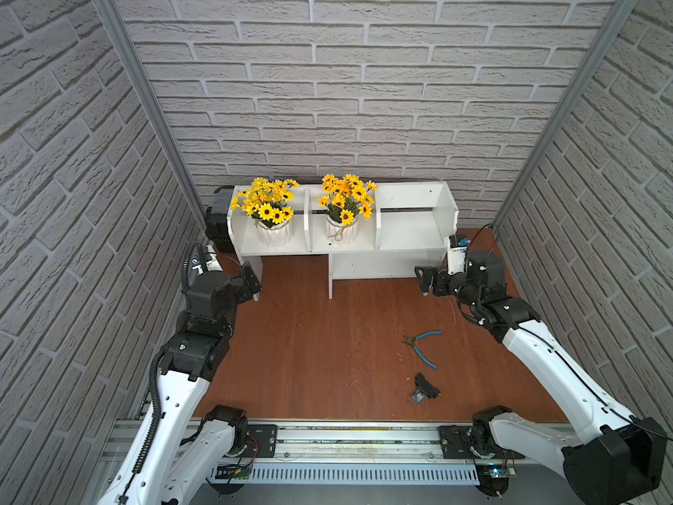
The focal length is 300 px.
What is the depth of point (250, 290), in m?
0.63
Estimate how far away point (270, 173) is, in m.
1.11
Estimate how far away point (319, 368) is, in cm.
88.1
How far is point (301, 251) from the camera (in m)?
0.82
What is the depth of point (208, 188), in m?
1.16
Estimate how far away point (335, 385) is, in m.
0.85
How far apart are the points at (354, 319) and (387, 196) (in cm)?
39.8
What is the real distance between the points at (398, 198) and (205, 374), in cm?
65.2
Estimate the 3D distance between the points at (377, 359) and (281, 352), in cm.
28.6
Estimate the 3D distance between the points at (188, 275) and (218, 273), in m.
0.06
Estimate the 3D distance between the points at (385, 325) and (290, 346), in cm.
30.2
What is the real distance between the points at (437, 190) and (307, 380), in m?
0.65
